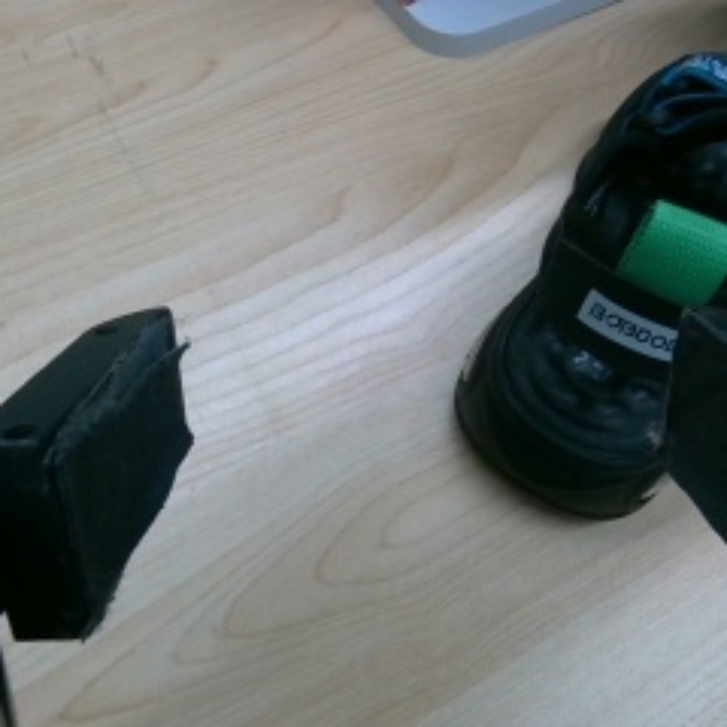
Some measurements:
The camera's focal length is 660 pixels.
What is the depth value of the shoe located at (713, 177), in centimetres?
18.3 centimetres
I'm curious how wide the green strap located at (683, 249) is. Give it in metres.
0.019 metres
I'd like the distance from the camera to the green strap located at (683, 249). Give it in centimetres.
13.6 centimetres
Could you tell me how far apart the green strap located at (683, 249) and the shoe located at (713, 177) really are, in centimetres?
6.3 centimetres
